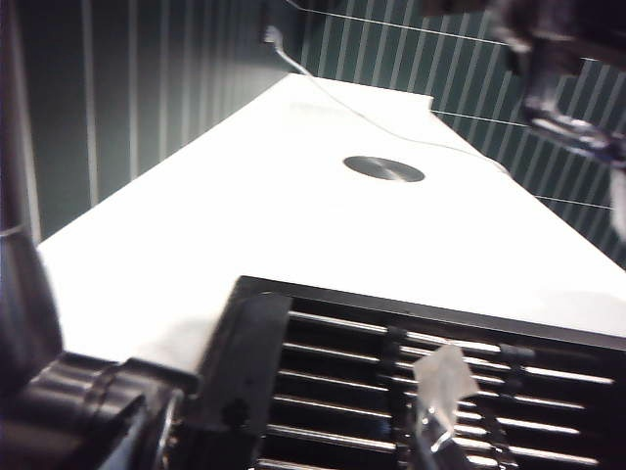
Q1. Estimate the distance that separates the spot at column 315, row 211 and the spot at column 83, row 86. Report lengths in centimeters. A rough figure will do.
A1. ~34cm

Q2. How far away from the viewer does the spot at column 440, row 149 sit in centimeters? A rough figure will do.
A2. ~114cm

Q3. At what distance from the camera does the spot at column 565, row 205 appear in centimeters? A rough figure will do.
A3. ~216cm

